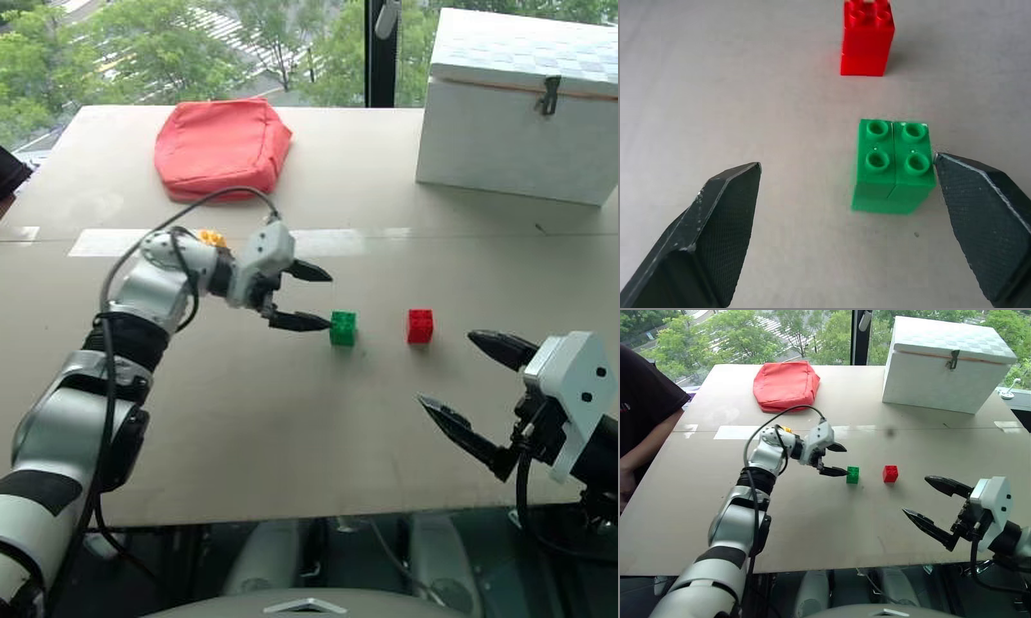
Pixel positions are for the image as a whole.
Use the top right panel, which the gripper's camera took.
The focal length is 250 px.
When you look at this photo, can you tell me which of the two, the green cube at column 893, row 167 or the red cube at column 867, row 42, is positioned farther away from the camera that took it? Answer in a sentence.
Depth comparison of the green cube at column 893, row 167 and the red cube at column 867, row 42: the farther is the red cube.
please estimate depth for point column 982, row 246
(in mm) Answer in a sentence.
The camera's distance to point column 982, row 246 comes out to 72 mm.
Guess how far point column 960, row 164 is from the lens. (in mm) Answer in a sentence.
Looking through the camera, point column 960, row 164 is about 84 mm away.
What is the distance between the red cube at column 867, row 42 and the green cube at column 893, row 167, measured point to point in mm? Answer in a sentence.
A straight line from the red cube at column 867, row 42 to the green cube at column 893, row 167 would be 92 mm long.
Please compute the straight-line distance between point column 982, row 246 and point column 758, row 117. (in mm) Answer in a sentence.
The distance of point column 982, row 246 from point column 758, row 117 is about 125 mm.
Now find how far point column 909, row 151 is from point column 737, row 248. (in mm) Answer in a sentence.
The vector from point column 737, row 248 to point column 909, row 151 has a length of 74 mm.
